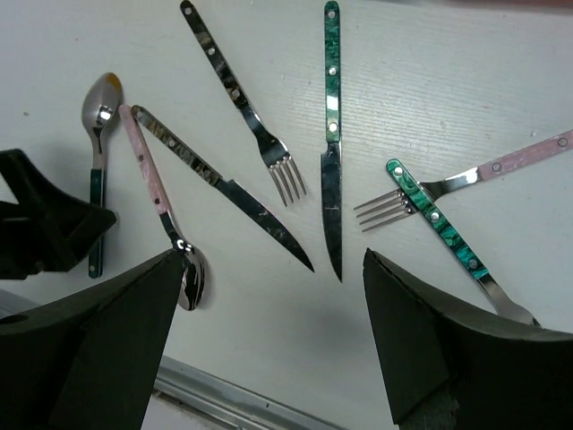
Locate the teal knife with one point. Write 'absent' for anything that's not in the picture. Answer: (333, 143)
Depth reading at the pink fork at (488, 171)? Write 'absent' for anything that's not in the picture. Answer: ~10.6 inches
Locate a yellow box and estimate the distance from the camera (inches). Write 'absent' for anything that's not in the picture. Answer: absent
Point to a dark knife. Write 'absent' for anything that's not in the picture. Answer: (224, 188)
